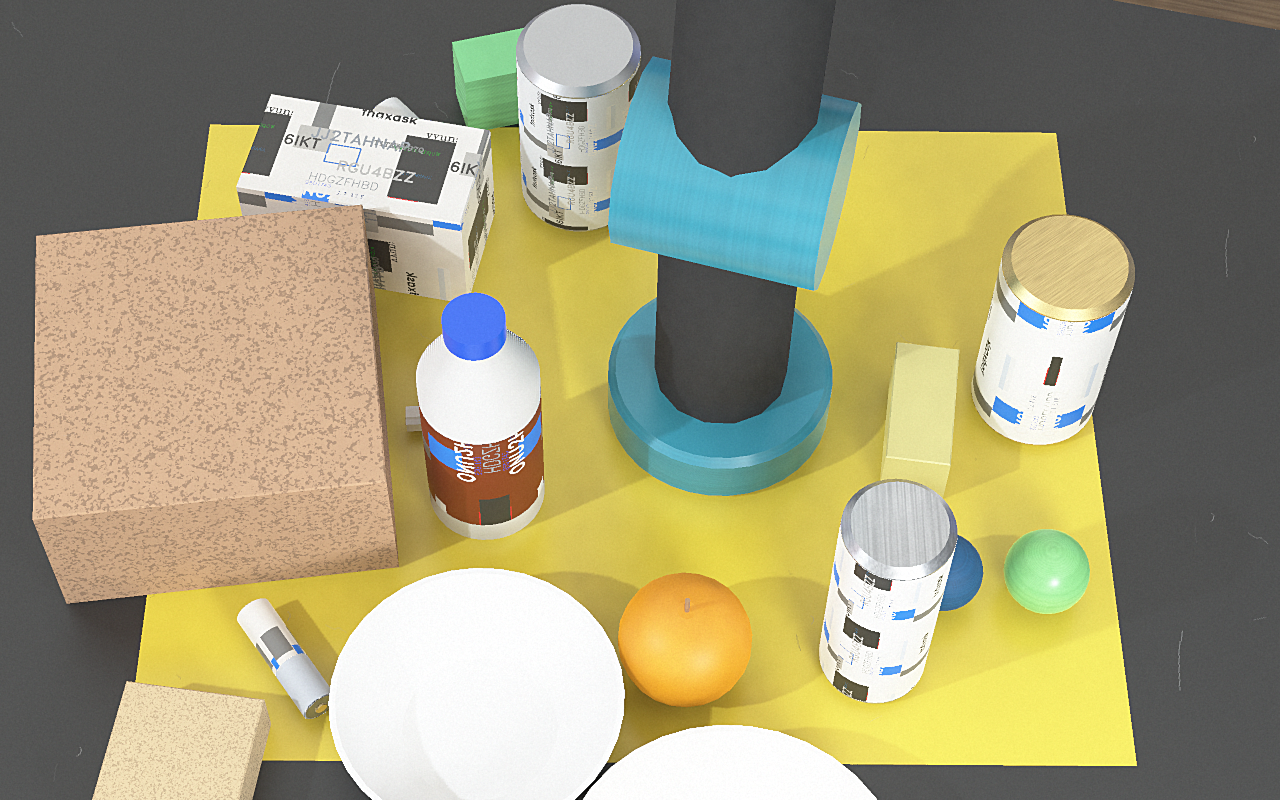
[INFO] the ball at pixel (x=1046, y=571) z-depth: 114 cm.
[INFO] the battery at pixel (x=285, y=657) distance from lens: 113 cm.
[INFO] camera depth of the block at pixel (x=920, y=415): 119 cm.
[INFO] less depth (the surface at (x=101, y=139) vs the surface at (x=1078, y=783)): The surface at (x=1078, y=783).
